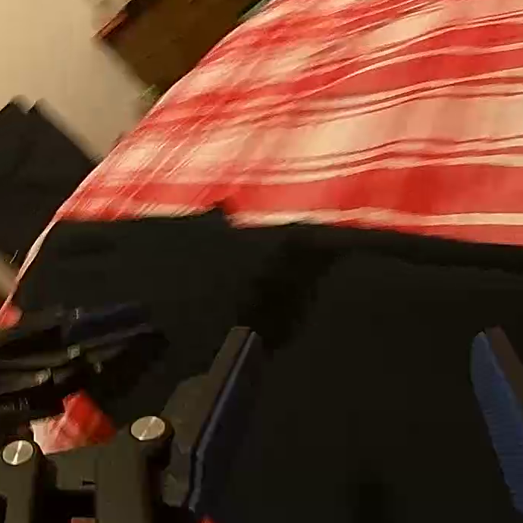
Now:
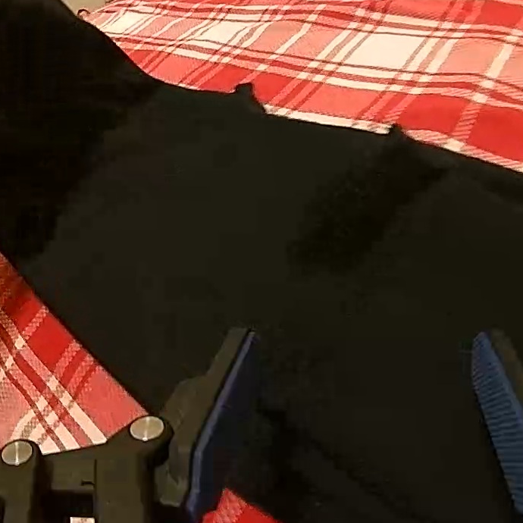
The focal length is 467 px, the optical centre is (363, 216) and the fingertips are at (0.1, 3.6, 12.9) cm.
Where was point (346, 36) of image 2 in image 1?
[310, 129]
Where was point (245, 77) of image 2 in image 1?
[224, 194]
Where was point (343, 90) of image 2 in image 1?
[304, 185]
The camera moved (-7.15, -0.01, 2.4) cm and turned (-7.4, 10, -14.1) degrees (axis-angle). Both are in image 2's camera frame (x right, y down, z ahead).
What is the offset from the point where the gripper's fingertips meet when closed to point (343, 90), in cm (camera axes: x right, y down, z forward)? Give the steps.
In image 1: (304, 185)
Lens distortion: small
With the camera's turn undone = (304, 185) rotated by (7.4, -10, 14.1) degrees = (235, 97)
Shift in x = 235 - 343 = -108 px
Pixels from centre = 235 - 363 = -128 px
Depth = (focal length * move right - pixels from centre * move ahead) / shift = (467 * (-7.15) - (-128) * 2.4) / (-108) = (-3339.05 - (-307.2)) / (-108) = -3031.85 / (-108) = 28.1 cm
Right of the camera: about -1.2 cm
Down from the camera: about -7.8 cm
From the fingertips = (right, down, depth) - fingertips = (-1.2, -7.8, 28.1) - (0.1, 3.6, 12.9) = (-1.3, -11.4, 15.2) cm
If I closed now, would that point be between the fingertips? no
